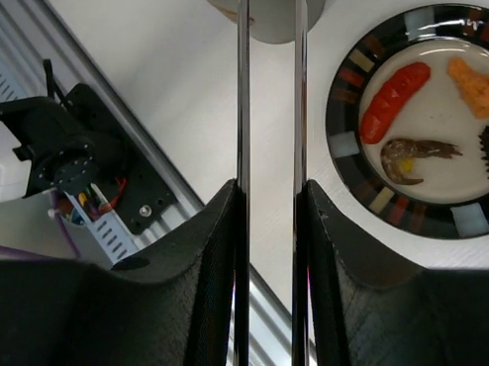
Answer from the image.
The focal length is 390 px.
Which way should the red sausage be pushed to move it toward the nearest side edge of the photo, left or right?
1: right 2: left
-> 1
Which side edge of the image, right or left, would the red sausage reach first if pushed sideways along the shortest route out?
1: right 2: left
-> 1
